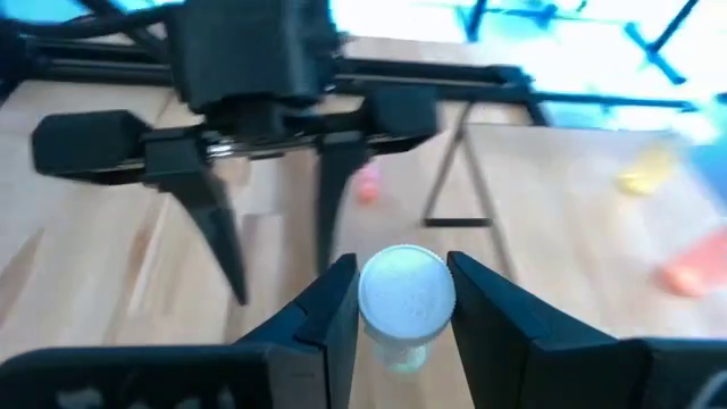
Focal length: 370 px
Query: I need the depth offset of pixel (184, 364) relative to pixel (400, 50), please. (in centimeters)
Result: About -60.9 cm.
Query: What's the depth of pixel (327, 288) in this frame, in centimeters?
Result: About 8.1 cm.
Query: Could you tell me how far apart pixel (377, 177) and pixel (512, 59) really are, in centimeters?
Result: About 40.5 cm.
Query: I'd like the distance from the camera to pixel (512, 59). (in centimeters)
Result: About 67.2 cm.
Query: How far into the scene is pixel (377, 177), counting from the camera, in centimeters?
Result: About 45.8 cm.
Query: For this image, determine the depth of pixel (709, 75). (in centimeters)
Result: About 250.8 cm.
